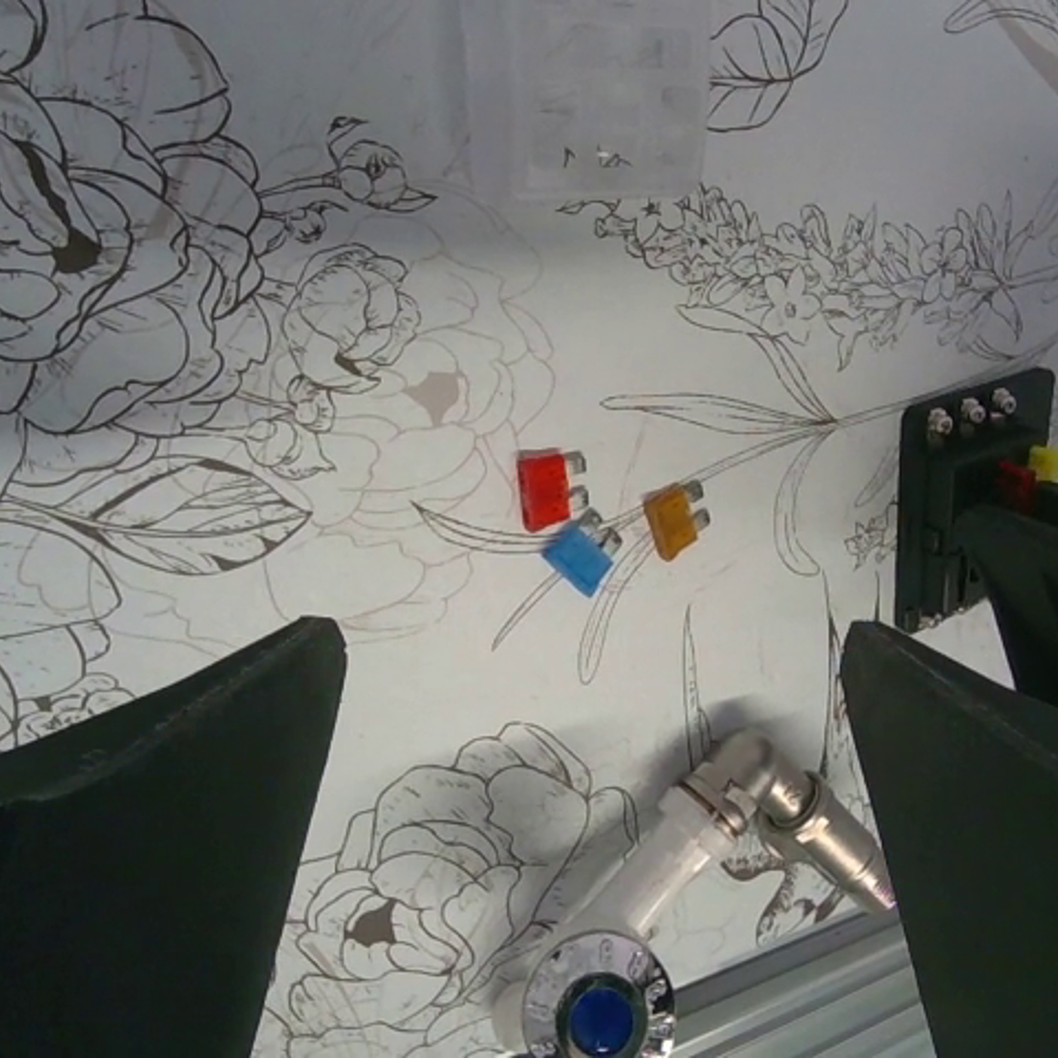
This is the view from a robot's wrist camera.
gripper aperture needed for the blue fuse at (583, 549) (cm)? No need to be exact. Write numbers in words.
two centimetres

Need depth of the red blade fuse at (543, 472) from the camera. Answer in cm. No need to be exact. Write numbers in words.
twenty-two centimetres

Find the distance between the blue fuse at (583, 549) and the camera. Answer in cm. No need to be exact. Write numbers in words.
twenty-four centimetres

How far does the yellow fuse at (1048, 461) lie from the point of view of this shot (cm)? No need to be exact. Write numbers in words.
twenty-nine centimetres

